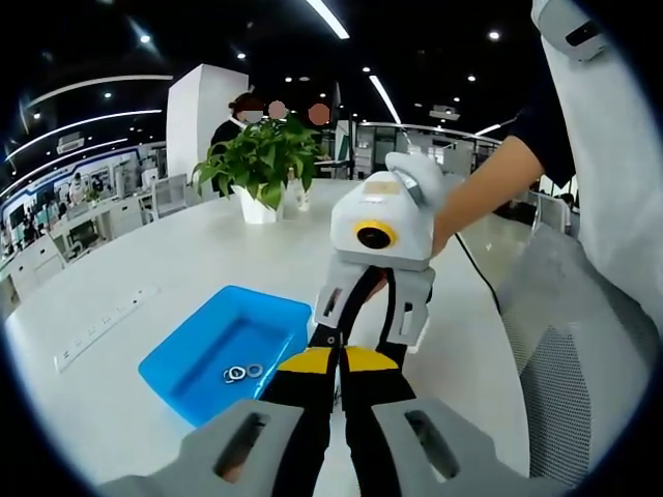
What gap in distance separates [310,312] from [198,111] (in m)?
3.28

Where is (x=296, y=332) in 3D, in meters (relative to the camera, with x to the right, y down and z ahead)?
(-0.038, 0.082, 0.203)

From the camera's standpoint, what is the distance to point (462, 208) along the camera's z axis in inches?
7.95

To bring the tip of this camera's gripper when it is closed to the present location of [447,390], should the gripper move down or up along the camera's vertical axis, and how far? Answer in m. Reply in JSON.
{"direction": "down", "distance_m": 0.088}

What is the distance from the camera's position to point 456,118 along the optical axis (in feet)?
13.79

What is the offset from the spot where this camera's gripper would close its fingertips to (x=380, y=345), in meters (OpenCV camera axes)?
(0.029, 0.011, 0.031)

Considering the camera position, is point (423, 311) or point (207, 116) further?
point (207, 116)

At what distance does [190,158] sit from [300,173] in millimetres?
2909

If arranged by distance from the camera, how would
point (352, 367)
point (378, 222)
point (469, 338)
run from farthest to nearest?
point (469, 338) > point (378, 222) > point (352, 367)

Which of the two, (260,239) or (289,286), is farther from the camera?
(260,239)

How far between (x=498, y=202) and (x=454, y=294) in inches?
7.29

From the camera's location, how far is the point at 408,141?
488.0cm

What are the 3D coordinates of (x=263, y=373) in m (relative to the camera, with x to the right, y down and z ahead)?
(-0.076, 0.130, 0.194)

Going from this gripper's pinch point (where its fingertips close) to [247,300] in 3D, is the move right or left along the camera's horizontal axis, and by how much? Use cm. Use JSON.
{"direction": "left", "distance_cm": 11.4}

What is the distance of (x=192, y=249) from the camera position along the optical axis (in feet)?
1.56

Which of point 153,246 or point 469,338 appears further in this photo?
point 153,246

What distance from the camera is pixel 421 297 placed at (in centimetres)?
15.5

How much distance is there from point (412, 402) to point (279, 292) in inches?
11.96

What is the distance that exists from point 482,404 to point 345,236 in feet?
0.73

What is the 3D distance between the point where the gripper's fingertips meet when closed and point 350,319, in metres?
0.05

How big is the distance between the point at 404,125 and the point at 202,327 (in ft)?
19.38

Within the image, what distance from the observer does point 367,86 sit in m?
3.57

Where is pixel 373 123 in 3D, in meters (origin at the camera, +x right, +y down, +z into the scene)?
(0.976, -3.247, 4.920)

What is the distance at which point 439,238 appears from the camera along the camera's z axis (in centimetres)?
20.8

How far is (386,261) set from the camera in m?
0.16

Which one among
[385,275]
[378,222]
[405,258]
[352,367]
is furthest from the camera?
[385,275]

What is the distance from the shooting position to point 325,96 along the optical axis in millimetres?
4036
